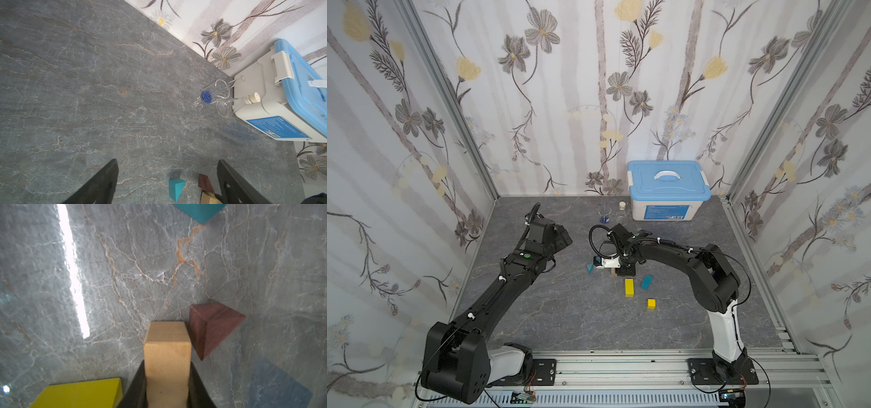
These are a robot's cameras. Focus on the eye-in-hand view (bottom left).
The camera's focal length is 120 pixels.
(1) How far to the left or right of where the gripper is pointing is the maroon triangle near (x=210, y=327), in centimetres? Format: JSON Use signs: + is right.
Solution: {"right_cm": 2.8}
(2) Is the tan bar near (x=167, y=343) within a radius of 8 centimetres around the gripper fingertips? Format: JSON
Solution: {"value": true}
